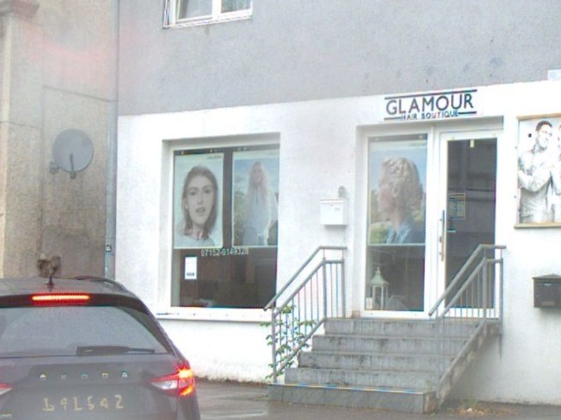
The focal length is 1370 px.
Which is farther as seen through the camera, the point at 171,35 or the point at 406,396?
the point at 171,35

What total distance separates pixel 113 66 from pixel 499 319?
10240 millimetres

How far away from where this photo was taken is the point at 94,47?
2384cm

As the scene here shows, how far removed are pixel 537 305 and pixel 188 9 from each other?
23.0 ft

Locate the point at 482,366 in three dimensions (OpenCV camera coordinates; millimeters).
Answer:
(2436, 1795, 16438)

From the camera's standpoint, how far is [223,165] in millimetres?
19423

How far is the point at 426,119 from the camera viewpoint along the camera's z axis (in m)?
17.2

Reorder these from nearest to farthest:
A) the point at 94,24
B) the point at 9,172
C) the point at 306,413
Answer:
the point at 306,413 → the point at 9,172 → the point at 94,24

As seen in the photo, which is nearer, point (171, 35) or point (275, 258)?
point (275, 258)

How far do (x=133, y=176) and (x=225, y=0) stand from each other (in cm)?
277

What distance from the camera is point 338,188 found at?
704 inches

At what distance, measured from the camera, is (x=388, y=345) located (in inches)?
637

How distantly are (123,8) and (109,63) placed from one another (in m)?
3.89

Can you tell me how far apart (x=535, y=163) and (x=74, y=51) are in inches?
387

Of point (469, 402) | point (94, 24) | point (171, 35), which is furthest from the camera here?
point (94, 24)

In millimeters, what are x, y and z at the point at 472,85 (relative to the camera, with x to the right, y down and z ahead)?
(2333, -1449, 16760)

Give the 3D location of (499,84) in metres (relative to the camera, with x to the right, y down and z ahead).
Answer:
(2.63, -1.44, 16.54)

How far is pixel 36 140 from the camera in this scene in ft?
73.6

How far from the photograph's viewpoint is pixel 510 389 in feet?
53.2

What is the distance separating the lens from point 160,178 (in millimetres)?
19811

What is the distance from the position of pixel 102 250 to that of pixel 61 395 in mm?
15955

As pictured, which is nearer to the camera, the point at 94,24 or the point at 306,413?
the point at 306,413

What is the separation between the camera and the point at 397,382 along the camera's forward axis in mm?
15524
